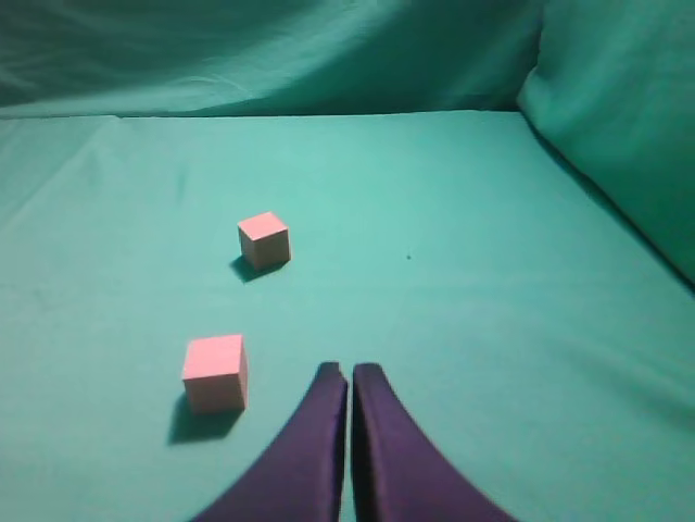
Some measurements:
Can you measure pixel (173, 182) to pixel (651, 211)? Answer in m. Leave out the unit.
0.45

Need depth of pixel (601, 433) from the camera. Answer in m. Leave out the unit.
0.28

Where along the depth axis is pixel (205, 79), counting from the camera? Answer in m. Leave out the unit.
0.71

Pixel (618, 484) — depth? Answer in m. Leave out the unit.
0.26

What depth does the camera see pixel (173, 182) at? Answer in m. Leave out the unit.
0.56

Range to pixel (440, 224)? Answer in m. Leave out the unit.
0.47

Check whether the distance from the camera to pixel (495, 102) is below 2 m.
Yes.

